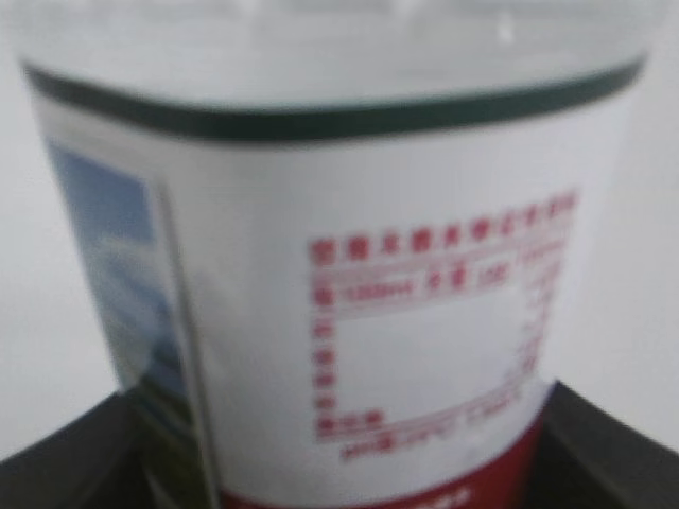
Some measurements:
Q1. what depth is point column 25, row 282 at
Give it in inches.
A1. 14.2 inches

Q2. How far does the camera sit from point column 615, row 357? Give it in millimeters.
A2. 338 millimeters

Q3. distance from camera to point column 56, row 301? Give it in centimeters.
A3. 36.9 centimeters

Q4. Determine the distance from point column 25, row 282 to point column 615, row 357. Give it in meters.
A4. 0.397 meters

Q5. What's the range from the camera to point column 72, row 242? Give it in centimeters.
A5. 42.2 centimeters

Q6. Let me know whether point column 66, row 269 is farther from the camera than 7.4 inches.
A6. yes

